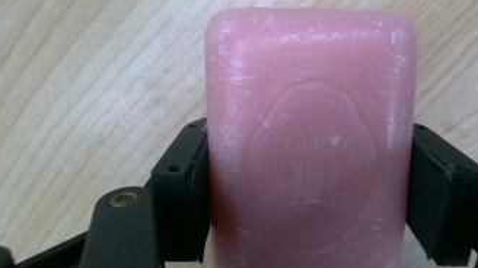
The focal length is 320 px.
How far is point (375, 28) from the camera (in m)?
0.07
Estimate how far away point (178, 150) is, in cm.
8.0
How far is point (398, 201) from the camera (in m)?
0.08
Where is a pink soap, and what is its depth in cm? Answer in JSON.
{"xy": [311, 67], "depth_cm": 7.2}
